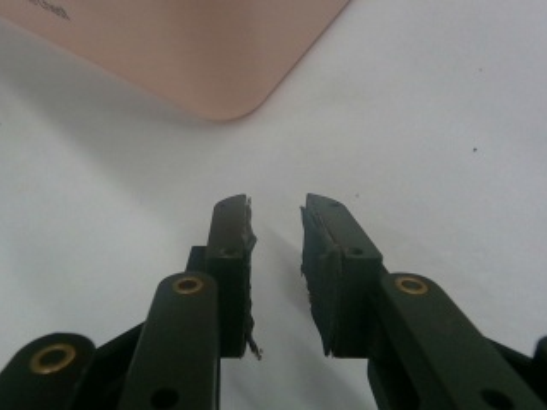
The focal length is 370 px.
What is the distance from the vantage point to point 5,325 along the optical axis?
0.411 feet

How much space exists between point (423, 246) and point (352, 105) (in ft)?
0.21

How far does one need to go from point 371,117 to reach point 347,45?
4.3 cm

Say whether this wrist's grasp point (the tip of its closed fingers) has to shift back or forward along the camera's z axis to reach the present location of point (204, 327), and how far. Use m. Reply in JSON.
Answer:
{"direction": "back", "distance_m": 0.054}

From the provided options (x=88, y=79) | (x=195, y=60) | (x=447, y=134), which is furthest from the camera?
(x=88, y=79)

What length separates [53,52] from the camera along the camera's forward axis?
18.9 centimetres

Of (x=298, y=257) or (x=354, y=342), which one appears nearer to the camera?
(x=354, y=342)

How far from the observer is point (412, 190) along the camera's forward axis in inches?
5.42

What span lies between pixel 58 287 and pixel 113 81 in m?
0.10

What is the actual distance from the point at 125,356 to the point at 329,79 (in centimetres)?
14.0

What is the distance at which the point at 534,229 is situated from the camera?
0.13 m

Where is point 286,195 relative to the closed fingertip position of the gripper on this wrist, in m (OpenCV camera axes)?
(0.004, -0.010, 0.028)

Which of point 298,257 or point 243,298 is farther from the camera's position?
point 298,257

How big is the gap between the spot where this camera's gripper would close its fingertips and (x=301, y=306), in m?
0.03

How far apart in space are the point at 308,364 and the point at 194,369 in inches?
2.84

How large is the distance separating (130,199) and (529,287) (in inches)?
5.55

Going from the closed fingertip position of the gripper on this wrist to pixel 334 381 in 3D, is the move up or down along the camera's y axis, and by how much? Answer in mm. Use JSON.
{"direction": "down", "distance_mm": 46}

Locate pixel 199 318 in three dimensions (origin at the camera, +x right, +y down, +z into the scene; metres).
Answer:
(-0.012, 0.019, 0.061)

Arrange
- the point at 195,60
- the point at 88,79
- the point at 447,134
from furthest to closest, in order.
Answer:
the point at 88,79 > the point at 447,134 > the point at 195,60

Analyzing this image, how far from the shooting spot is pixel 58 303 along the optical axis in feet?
0.42

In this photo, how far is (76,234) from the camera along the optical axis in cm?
13.9

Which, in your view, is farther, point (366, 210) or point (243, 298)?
point (366, 210)

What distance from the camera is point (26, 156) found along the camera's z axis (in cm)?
15.9

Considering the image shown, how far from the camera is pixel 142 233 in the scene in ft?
0.45

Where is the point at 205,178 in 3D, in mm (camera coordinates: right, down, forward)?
(-27, -11, 146)

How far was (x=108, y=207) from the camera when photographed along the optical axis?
144 mm

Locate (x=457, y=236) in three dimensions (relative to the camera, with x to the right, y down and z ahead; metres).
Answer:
(0.061, 0.011, 0.129)
